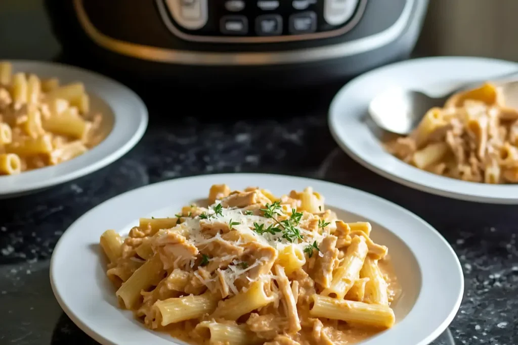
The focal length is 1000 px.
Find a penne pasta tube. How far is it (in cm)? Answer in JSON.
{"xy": [352, 311], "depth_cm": 55.9}
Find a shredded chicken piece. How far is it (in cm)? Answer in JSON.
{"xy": [288, 299], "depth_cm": 55.3}
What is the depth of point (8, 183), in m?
0.670
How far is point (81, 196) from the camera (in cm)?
72.1
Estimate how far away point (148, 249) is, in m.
0.596
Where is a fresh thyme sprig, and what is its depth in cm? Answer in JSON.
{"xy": [285, 223], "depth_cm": 58.4}
